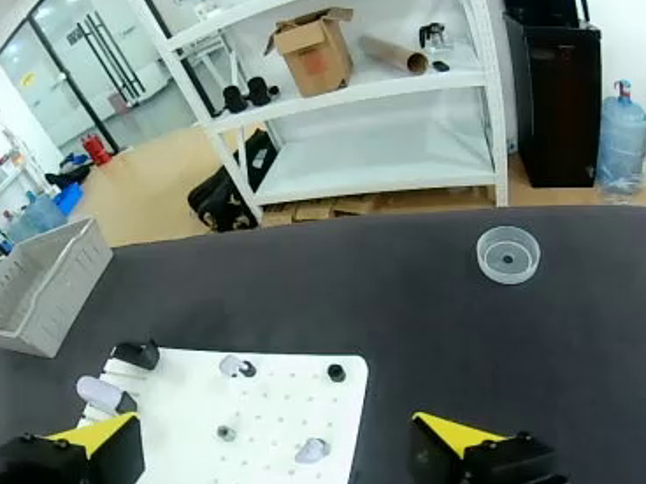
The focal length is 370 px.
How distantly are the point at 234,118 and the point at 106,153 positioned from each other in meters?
3.209

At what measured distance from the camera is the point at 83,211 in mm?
3059

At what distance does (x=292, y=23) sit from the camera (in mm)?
1234

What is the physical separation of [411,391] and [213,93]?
3.530 m

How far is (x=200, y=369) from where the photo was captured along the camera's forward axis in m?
0.320

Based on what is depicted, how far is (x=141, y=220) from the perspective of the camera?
7.732ft

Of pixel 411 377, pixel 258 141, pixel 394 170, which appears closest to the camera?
pixel 411 377

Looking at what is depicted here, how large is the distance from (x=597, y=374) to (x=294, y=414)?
0.241 m

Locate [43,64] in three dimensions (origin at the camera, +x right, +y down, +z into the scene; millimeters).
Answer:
(-2949, -2120, 2872)

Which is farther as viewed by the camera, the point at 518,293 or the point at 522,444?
the point at 518,293

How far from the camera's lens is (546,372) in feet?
0.748

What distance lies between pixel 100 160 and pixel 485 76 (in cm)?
416.4

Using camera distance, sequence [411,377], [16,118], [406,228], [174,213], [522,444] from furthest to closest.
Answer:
[16,118]
[174,213]
[406,228]
[411,377]
[522,444]

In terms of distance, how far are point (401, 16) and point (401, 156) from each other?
658 mm

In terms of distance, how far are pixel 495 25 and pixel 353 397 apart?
1676 millimetres

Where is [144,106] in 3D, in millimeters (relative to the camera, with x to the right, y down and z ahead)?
(-1858, -1532, 3495)

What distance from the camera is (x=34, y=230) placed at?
2.116 m

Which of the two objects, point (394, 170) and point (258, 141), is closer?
point (394, 170)

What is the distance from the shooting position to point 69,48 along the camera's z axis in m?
2.805

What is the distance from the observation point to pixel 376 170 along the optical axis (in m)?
1.586

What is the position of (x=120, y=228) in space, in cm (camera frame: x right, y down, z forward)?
(-144.6, -13.1, 239.7)

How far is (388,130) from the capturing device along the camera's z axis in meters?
1.804

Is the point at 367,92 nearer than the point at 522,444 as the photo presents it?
No
